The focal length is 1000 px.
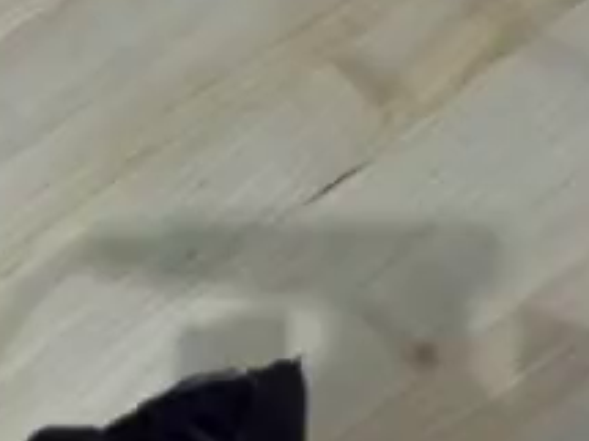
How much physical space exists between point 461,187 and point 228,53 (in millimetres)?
119

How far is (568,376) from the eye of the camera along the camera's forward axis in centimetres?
43.3

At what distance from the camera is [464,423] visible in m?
0.43

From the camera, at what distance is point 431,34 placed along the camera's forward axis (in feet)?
1.50

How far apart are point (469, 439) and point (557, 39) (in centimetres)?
18.4

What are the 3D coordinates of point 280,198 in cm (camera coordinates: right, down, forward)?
(-0.6, -0.9, 44.1)

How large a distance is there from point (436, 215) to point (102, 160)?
149mm

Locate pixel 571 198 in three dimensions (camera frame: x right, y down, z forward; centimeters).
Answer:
(12.4, -0.9, 44.7)

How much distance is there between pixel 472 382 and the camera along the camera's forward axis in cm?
43.1

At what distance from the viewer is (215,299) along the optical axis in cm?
43.3

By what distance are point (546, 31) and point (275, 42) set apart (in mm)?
122

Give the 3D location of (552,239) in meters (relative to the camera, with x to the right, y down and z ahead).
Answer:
(0.115, 0.009, 0.443)

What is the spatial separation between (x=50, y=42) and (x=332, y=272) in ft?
0.53

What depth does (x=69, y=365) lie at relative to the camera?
426 millimetres

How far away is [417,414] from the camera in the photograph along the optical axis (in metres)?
0.43

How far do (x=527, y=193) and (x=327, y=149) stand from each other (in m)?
0.09

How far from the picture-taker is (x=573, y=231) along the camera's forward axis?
1.457ft

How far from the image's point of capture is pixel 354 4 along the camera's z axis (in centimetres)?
45.7
